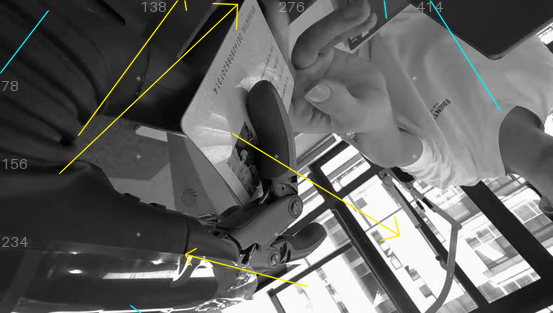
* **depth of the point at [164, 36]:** 229 millimeters
